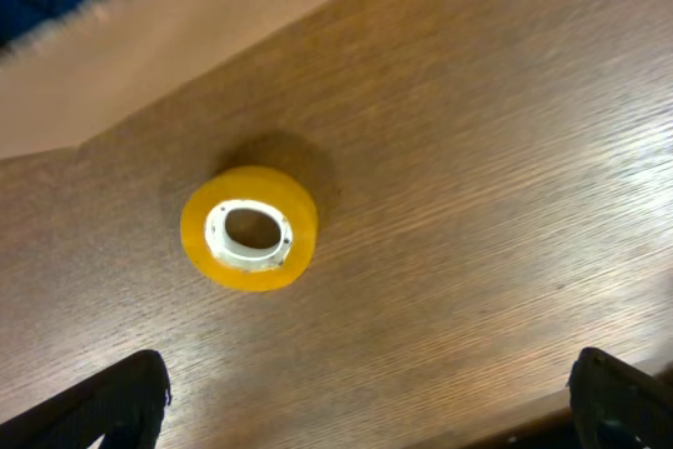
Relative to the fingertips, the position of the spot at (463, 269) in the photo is higher.
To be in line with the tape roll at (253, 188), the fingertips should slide 4.9 centimetres left.
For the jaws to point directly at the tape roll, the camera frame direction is up.
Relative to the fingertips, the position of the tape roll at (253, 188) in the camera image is higher.
